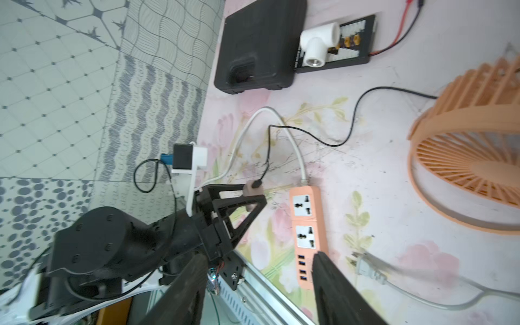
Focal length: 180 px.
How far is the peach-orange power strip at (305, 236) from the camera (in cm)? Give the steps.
Real size ≈ 5.6 cm
Opposite edges: (293, 238), (325, 235)
Size in the image = √((325 - 293)² + (238 - 235)²) = 32 px
Depth = focal length · real size / size in the image = 180 · 5.6 / 32 = 31.5 cm
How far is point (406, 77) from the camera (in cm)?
27.2
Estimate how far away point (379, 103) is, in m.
0.292
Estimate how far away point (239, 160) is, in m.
0.499
